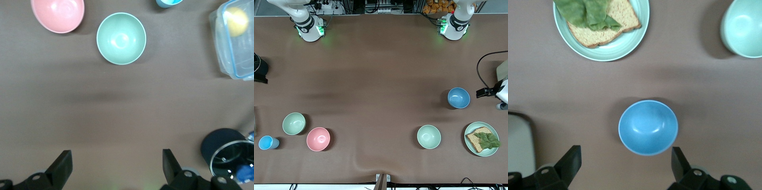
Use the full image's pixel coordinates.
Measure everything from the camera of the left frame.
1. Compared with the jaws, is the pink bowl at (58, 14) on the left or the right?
Left, that's it.
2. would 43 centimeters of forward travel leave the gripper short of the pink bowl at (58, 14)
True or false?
False
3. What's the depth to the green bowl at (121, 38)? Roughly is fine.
46 centimeters from the camera.
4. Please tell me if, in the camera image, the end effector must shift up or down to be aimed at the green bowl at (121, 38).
Move up in the image.
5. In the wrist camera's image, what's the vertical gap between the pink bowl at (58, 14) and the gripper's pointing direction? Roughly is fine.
You need 26 centimeters up.
